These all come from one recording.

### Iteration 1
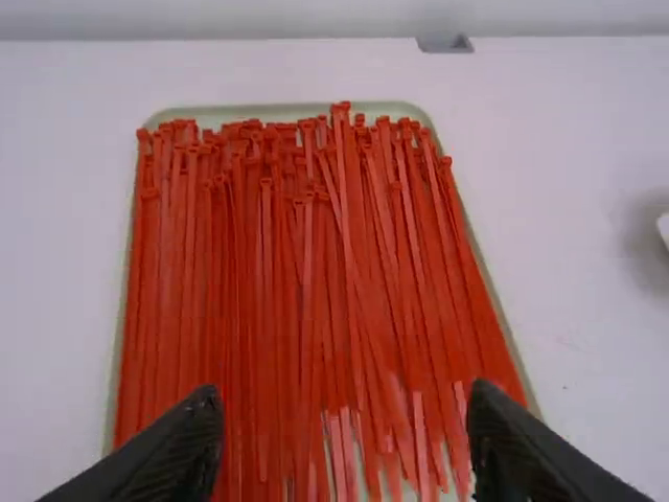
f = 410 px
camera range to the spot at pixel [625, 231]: 35.9 cm.

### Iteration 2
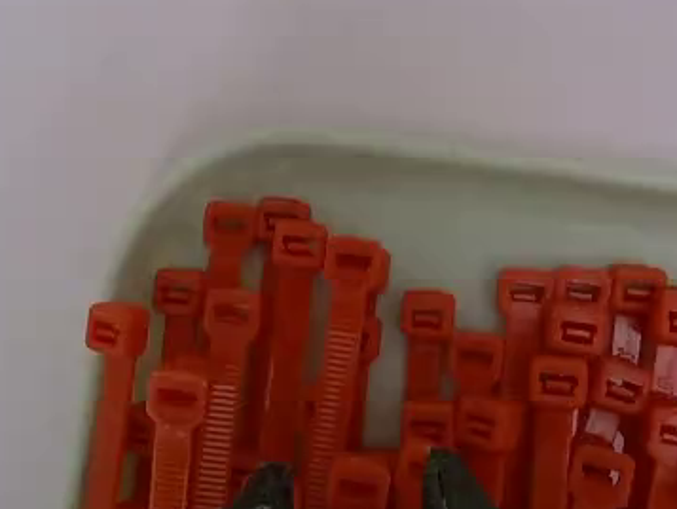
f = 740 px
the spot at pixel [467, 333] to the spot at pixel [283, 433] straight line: 3.6 cm.

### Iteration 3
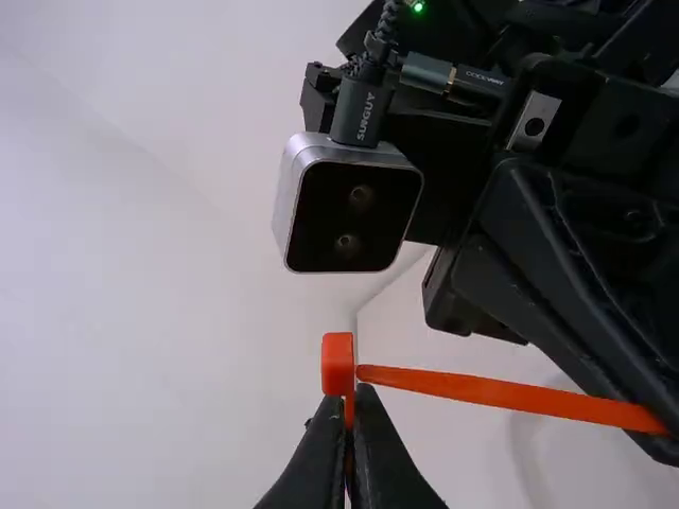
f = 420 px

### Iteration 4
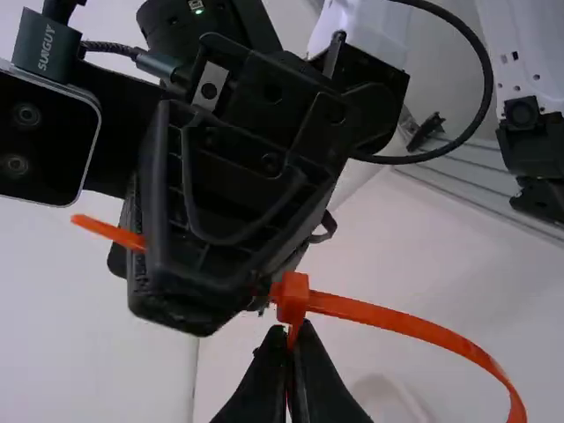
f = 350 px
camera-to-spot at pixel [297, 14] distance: 76.6 cm.
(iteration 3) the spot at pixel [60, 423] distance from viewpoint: 42.9 cm.
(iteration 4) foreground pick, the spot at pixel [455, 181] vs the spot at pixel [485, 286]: The spot at pixel [485, 286].
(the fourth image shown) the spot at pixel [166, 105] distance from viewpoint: 10.8 cm.
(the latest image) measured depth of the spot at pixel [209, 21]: 18.7 cm.
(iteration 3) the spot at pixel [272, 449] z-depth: 59.7 cm.
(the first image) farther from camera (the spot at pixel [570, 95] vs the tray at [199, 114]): The spot at pixel [570, 95].
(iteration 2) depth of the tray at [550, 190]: 13.3 cm.
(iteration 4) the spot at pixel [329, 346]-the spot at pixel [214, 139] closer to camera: The spot at pixel [214, 139].
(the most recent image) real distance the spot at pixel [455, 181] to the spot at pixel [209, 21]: 56.8 cm.
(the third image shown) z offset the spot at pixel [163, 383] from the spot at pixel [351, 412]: 46.7 cm.
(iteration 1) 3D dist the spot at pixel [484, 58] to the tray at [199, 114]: 33.1 cm.
